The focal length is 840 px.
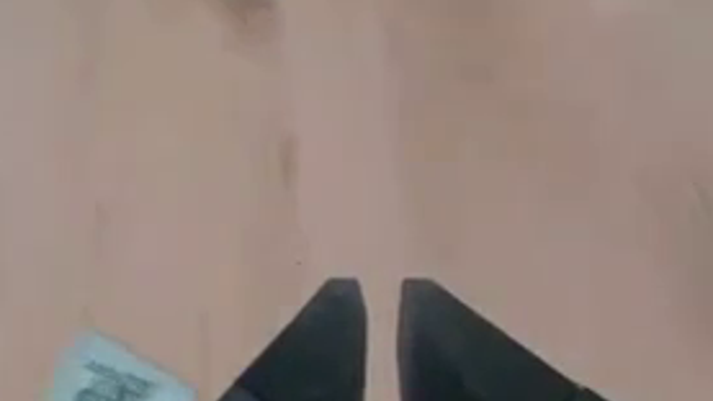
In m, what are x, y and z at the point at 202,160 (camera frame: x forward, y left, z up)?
(0.373, 0.070, 0.018)

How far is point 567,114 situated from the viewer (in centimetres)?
35.8

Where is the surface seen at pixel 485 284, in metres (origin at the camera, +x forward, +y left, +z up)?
(0.334, -0.050, -0.033)

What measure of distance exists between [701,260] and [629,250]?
26 millimetres

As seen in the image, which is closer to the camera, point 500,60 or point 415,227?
point 415,227

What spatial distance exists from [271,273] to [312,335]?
0.265 m

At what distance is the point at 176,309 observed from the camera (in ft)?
1.139

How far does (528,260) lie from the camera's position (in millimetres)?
335

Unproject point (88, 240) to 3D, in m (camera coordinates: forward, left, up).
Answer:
(0.366, 0.119, -0.018)

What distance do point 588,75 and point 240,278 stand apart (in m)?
0.170

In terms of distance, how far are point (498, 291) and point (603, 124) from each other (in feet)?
0.277

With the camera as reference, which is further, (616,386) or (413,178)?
(413,178)

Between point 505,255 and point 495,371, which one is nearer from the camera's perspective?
point 495,371

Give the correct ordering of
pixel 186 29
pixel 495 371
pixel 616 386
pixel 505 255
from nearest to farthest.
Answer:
1. pixel 495 371
2. pixel 616 386
3. pixel 505 255
4. pixel 186 29

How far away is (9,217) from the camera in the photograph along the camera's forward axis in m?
0.376

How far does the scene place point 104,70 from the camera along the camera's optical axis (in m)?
0.402

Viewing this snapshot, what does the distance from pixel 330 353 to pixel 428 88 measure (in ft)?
0.985

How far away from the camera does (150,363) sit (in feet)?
1.112

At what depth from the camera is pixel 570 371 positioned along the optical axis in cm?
31.7

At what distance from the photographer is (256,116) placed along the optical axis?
0.379 meters

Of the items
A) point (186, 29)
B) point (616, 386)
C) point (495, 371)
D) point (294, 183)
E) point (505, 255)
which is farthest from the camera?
point (186, 29)

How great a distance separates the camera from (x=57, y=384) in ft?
1.117

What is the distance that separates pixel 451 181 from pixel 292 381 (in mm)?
285
